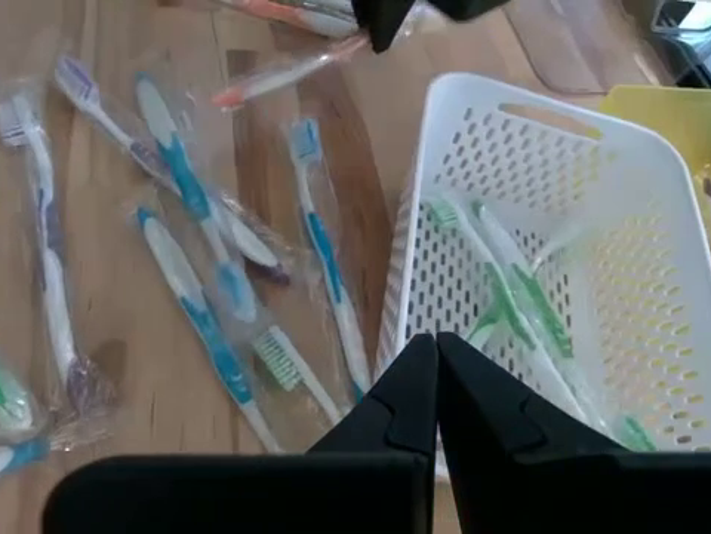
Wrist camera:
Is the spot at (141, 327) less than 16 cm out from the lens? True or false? False
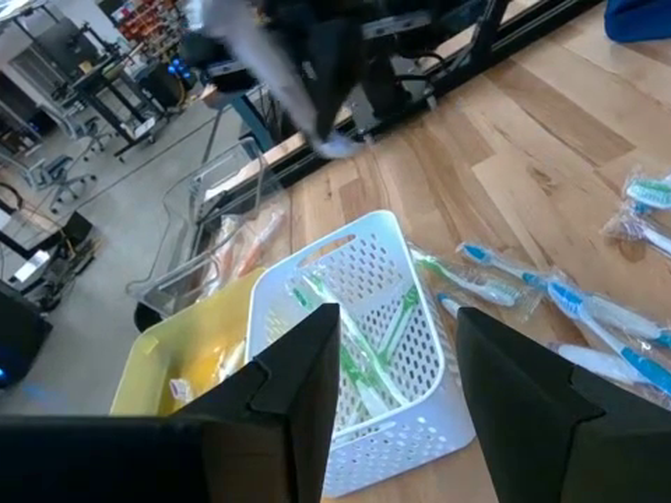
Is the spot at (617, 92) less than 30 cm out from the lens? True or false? False
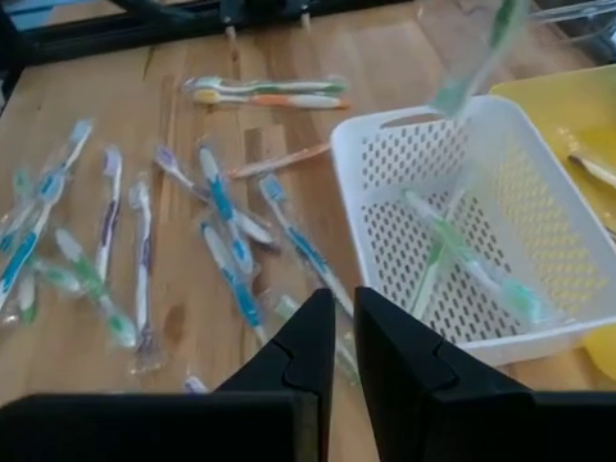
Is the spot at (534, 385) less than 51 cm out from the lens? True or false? True
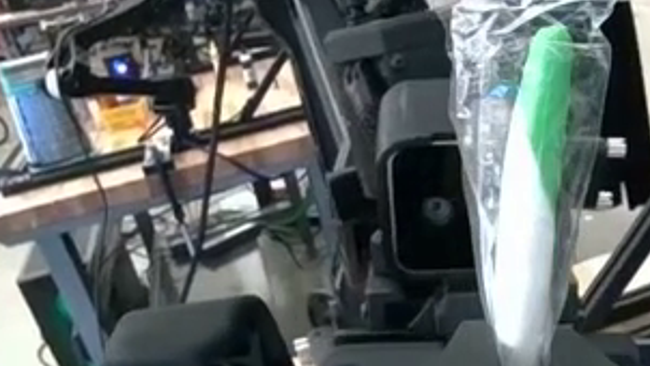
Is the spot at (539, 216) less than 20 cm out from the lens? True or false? True
